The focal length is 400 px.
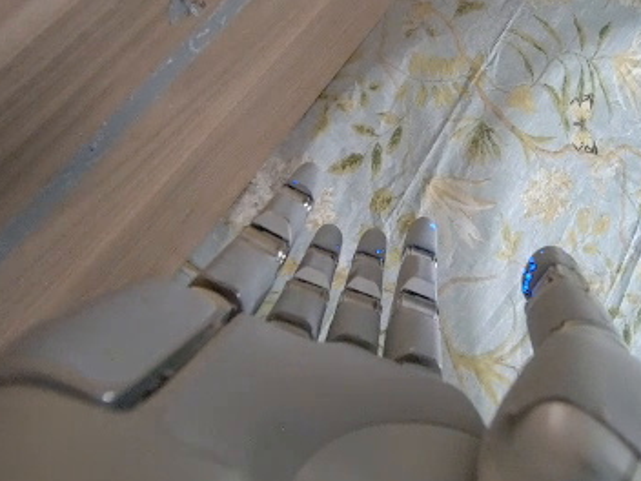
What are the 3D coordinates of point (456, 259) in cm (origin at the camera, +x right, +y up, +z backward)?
(17.8, -2.3, -50.3)

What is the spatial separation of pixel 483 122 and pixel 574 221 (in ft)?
0.611

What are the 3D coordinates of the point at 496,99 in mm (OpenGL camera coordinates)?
(245, 180, -534)

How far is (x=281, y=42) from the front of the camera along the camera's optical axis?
1.199 feet

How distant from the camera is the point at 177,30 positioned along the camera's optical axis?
0.243m

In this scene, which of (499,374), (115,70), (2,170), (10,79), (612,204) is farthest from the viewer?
(612,204)

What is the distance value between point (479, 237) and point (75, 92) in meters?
0.439

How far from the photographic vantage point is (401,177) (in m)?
0.526

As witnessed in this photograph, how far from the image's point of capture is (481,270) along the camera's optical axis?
1.636 ft

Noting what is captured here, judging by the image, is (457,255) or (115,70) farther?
(457,255)

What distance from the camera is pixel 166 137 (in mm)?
299

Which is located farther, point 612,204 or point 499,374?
point 612,204

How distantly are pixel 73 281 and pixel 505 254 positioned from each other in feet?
1.504

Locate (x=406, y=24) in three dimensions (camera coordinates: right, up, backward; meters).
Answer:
(0.129, 0.288, -0.580)

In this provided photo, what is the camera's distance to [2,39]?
0.167 meters

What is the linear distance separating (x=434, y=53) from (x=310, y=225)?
0.942 ft

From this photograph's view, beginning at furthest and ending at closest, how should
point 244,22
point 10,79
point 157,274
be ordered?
point 157,274 > point 244,22 > point 10,79

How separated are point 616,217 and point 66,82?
0.648 meters

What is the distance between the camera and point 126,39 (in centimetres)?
21.6

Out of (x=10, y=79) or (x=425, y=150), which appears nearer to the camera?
(x=10, y=79)

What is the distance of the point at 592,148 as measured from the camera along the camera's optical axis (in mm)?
545

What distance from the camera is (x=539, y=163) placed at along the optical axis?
0.527 meters

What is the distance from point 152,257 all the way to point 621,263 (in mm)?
609
